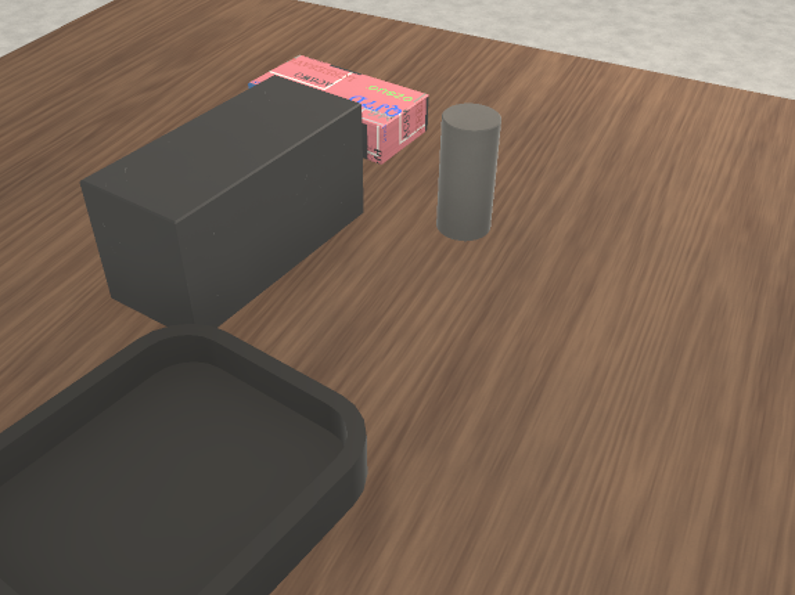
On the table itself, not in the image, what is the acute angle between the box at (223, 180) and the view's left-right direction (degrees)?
56°

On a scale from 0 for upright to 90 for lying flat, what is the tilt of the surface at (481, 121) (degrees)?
90°

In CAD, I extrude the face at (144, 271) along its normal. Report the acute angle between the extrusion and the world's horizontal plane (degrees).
0°

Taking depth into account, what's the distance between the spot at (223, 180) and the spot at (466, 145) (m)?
0.119 m

